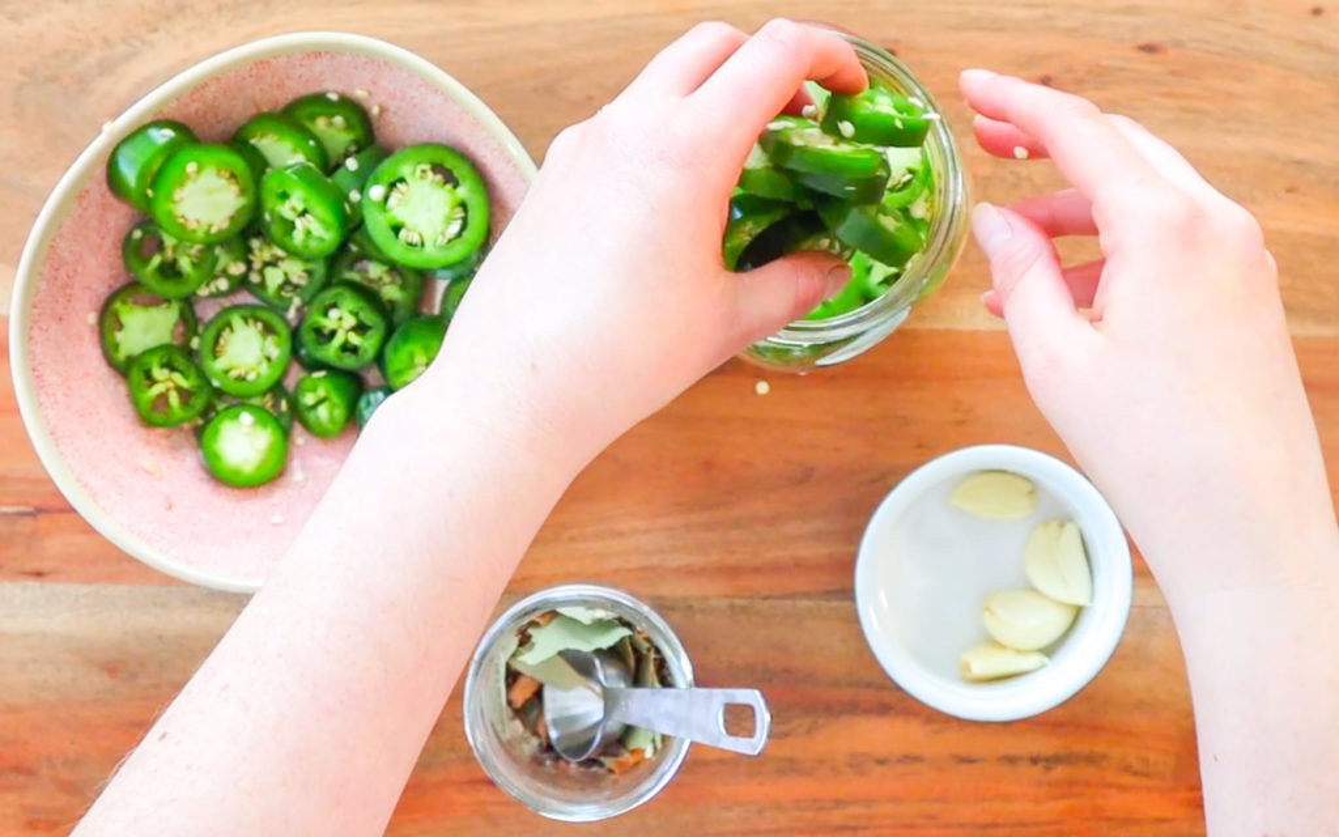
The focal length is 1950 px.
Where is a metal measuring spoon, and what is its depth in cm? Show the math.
Pixel: (644, 710)
Opposite edges: (544, 702), (769, 721)
Span in pixels = sqrt((769 - 544)^2 + (721 - 702)^2) = 226 px
Real span ≈ 6.9 cm
Distance = focal length * real span / span in pixels = 1950 * 6.9 / 226 = 59.5 cm
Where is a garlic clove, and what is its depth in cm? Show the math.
Pixel: (1025, 619)
Opposite edges: (982, 616), (1072, 621)
Span in pixels = sqrt((1072 - 982)^2 + (621 - 616)^2) = 90 px
Real span ≈ 2.8 cm
Distance = focal length * real span / span in pixels = 1950 * 2.8 / 90 = 60.7 cm
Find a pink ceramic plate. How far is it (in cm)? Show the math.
Pixel: (90, 266)
Opposite edges: (86, 518), (355, 37)
Span in pixels = sqrt((355 - 86)^2 + (518 - 37)^2) = 551 px
Real span ≈ 16.6 cm
Distance = focal length * real span / span in pixels = 1950 * 16.6 / 551 = 58.7 cm
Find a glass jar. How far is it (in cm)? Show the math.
Pixel: (918, 271)
Opposite edges: (833, 365), (938, 105)
Span in pixels = sqrt((938 - 833)^2 + (365 - 105)^2) = 280 px
Real span ≈ 7.9 cm
Distance = focal length * real span / span in pixels = 1950 * 7.9 / 280 = 55.0 cm
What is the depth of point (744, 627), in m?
0.62
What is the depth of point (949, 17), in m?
0.61
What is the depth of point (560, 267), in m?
0.50
